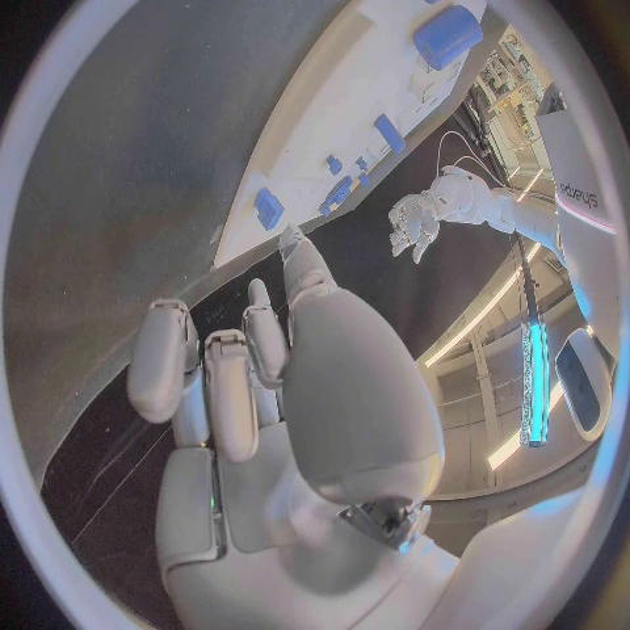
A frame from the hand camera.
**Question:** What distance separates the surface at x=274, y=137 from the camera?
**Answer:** 0.092 m

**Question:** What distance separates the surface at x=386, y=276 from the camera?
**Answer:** 1.108 m

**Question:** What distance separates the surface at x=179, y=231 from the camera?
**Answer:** 0.101 m

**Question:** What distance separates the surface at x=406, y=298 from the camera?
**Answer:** 1.139 m

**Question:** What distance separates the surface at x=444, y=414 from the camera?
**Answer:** 2.159 m

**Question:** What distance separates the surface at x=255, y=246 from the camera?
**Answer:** 0.244 m

